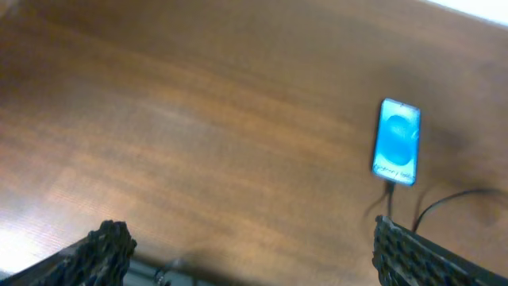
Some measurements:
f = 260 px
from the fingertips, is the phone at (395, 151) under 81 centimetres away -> yes
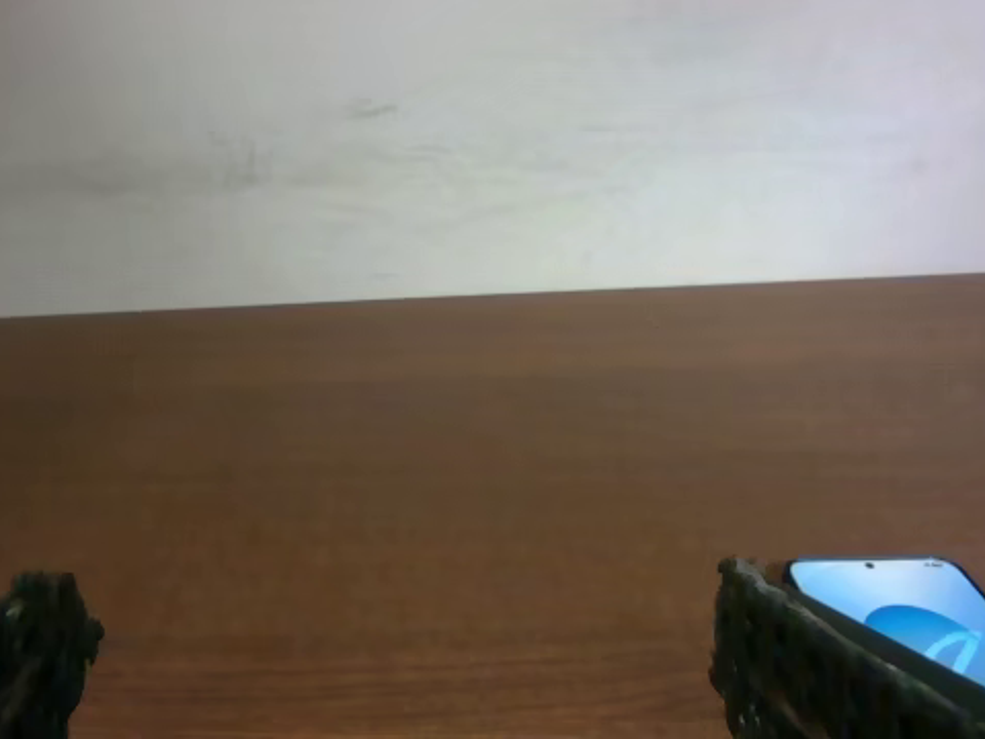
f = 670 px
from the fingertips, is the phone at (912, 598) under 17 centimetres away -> no
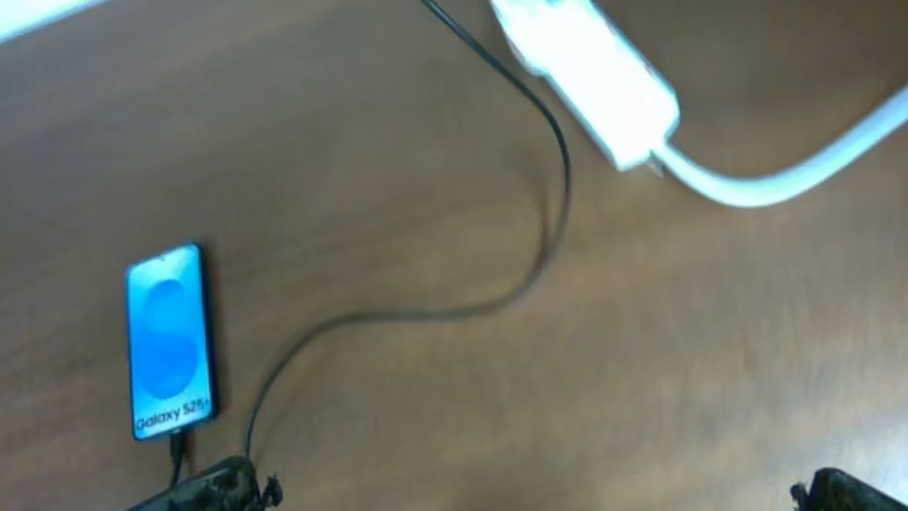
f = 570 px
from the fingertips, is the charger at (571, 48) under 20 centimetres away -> no
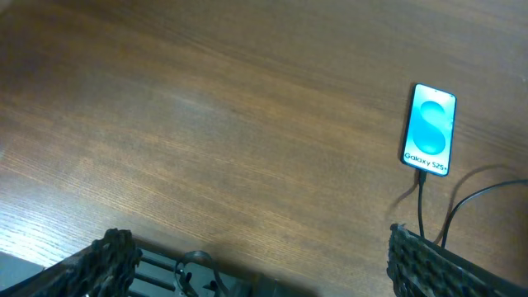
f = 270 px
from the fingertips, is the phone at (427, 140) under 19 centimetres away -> no
